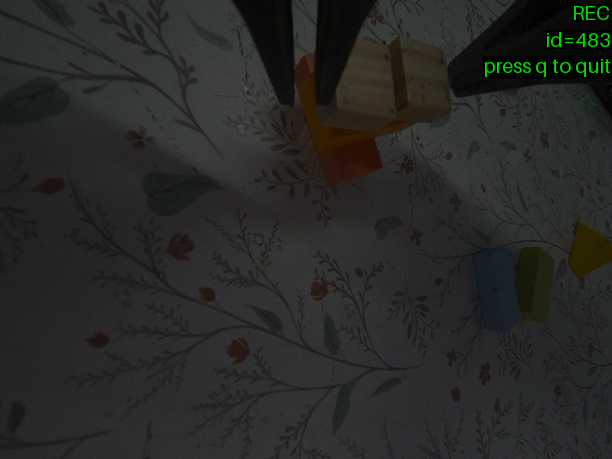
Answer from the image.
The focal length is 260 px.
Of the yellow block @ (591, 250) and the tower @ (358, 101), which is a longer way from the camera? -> yellow block
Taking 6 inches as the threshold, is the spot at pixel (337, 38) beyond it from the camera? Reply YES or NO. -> NO
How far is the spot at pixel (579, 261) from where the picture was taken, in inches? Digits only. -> 11.5
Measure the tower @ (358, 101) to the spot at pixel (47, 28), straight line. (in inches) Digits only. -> 5.1
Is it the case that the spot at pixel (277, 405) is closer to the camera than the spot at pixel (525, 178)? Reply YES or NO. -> YES
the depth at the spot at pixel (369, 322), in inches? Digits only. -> 6.5
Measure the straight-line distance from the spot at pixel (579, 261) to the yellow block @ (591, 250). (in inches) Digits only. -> 0.7
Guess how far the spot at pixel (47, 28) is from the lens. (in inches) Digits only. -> 4.2
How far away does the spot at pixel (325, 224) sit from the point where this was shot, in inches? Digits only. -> 6.2
